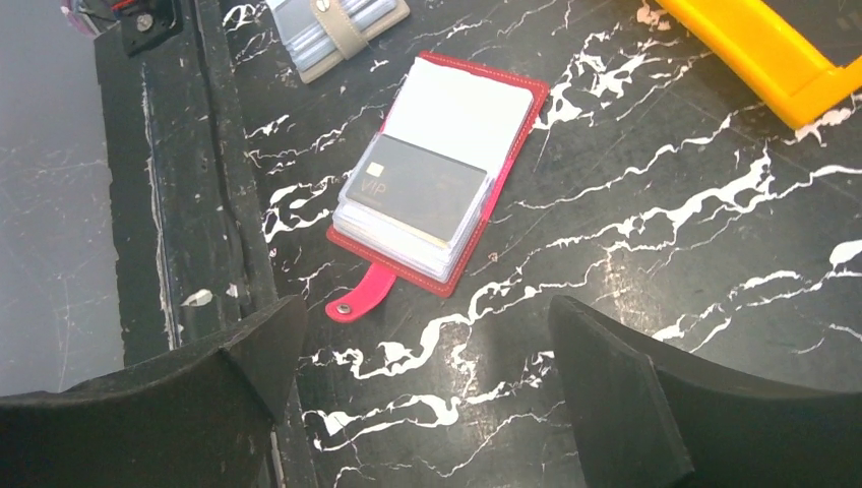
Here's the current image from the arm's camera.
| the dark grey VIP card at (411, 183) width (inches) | 2.1 |
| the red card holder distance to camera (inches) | 11.5 |
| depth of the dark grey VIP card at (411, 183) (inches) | 11.6 |
